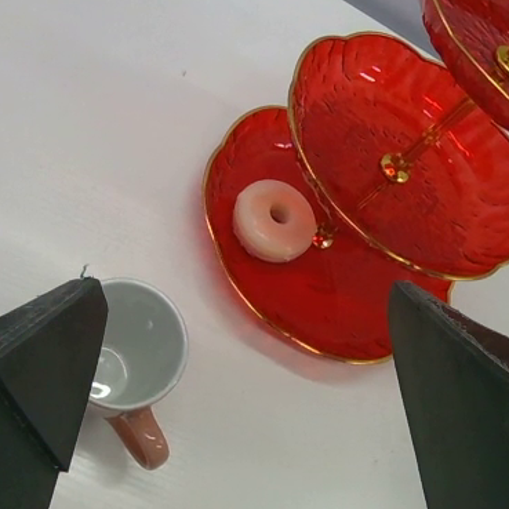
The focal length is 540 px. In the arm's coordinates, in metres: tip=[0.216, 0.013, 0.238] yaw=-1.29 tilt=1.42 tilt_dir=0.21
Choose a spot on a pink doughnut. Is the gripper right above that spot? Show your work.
Pink doughnut: pixel (273, 218)
Spot straight below the gripper: (125, 401)
Gap right in the picture ≈ 0.109 m
Gap up in the picture ≈ 0.163 m
Picture right, in the arm's axes = (cos(yaw), sin(yaw)) = (cos(-1.29), sin(-1.29)) = (0.277, -0.961)
Picture up, in the arm's axes = (-sin(yaw), cos(yaw)) = (0.961, 0.277)
Move = gap right × picture right + gap up × picture up = 0.109 × (0.277, -0.961) + 0.163 × (0.961, 0.277) = (0.187, -0.060) m
New position = tip + move = (0.216, 0.013) + (0.187, -0.060) = (0.403, -0.047) m
Distance to move = √(0.187² + (-0.060)²) = 0.196 m
Lined up (within 0.02 m)? 0.196 ≥ 0.02, so no
